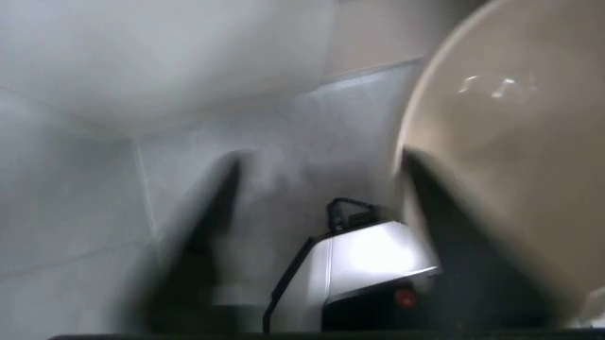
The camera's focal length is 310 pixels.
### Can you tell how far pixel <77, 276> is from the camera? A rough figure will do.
44 cm

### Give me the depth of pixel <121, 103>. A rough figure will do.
46 cm

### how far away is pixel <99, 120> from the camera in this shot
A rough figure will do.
50 cm

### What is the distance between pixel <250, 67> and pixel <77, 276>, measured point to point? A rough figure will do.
39 cm

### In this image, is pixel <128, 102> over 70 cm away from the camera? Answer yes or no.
No

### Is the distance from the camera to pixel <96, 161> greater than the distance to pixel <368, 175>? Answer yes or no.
No

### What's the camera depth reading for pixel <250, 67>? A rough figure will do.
44 cm

